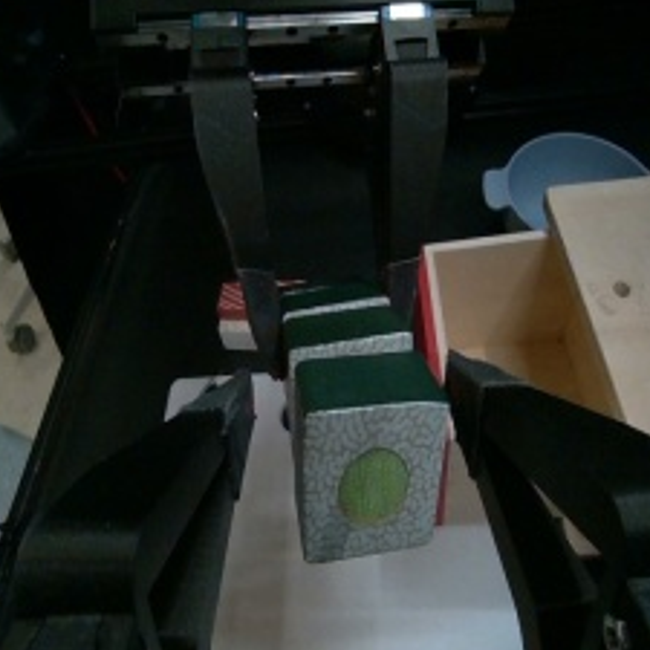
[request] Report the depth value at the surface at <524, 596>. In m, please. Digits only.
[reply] 0.104
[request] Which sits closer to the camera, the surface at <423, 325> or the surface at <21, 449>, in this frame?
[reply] surface at <423, 325>
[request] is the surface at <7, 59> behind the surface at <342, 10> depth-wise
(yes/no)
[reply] Yes.
